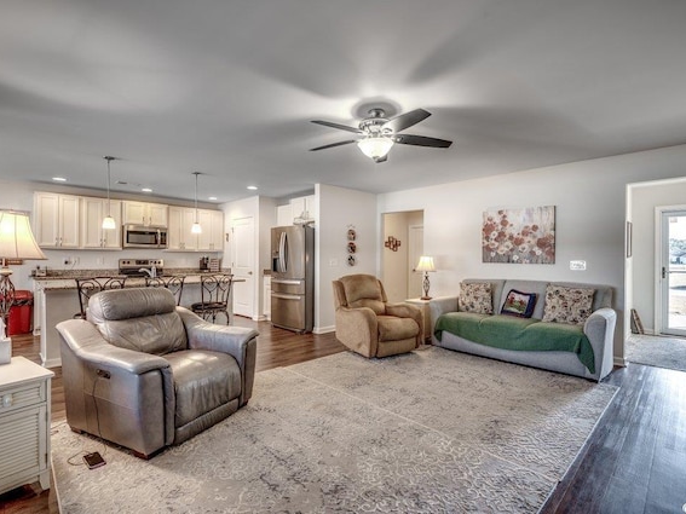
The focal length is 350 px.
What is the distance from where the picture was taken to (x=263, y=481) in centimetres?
203

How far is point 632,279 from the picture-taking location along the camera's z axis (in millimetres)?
5958

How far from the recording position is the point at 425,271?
5.59 meters

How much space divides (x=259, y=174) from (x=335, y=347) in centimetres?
283

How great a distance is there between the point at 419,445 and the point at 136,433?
1.84m

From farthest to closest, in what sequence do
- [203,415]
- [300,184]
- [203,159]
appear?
1. [300,184]
2. [203,159]
3. [203,415]

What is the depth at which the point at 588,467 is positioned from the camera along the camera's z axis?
7.24 feet

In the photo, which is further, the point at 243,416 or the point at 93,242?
the point at 93,242

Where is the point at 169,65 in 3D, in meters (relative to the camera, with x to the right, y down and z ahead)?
(-1.13, -1.25, 2.29)

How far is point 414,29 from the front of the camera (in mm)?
1942

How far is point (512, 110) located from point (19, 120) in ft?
14.4

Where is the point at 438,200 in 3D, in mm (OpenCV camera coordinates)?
(1623, -966, 5983)

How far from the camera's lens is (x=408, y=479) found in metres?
2.07

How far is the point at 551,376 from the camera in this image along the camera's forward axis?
3815mm

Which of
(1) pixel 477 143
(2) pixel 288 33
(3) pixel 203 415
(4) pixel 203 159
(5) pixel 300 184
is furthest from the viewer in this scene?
(5) pixel 300 184

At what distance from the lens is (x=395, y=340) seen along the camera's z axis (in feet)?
14.5

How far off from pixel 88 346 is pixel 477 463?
8.89ft

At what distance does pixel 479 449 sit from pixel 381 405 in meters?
0.89

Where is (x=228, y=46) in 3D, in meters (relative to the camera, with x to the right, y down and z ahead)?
(-0.68, -1.25, 2.09)

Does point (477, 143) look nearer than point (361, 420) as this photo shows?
No

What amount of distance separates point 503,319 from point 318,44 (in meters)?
3.78

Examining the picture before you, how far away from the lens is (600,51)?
7.02 feet
